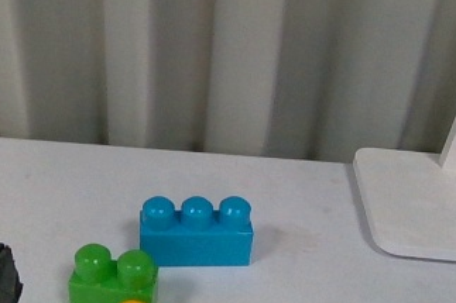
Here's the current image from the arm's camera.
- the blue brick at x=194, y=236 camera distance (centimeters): 47.4
